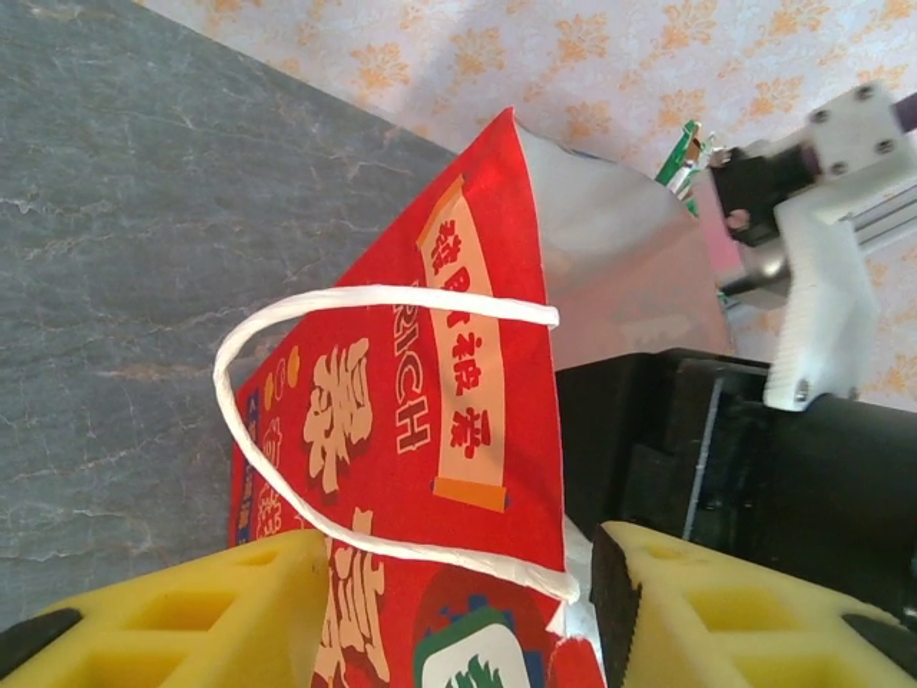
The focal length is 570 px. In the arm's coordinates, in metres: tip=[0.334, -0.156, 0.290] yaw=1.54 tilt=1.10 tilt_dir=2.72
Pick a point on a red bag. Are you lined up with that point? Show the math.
Red bag: pixel (409, 430)
Going straight down, the gripper lands at: (147, 628)
Offset right in the image ~ 0.029 m
Offset up in the image ~ 0.049 m
Image right, in the arm's axes = (cos(yaw), sin(yaw)) = (cos(1.54), sin(1.54)) = (0.031, 1.000)
Image up, in the arm's axes = (-sin(yaw), cos(yaw)) = (-1.000, 0.031)
Move = offset right * image right + offset up * image up = 0.029 * (0.031, 1.000) + 0.049 * (-1.000, 0.031) = (-0.048, 0.031) m
Goal = tip + move = (0.334, -0.156) + (-0.048, 0.031) = (0.286, -0.125) m
Distance to move = sqrt((-0.048)**2 + 0.031**2) = 0.057 m
Lined up (within 0.02 m)? 0.057 >= 0.02, so no
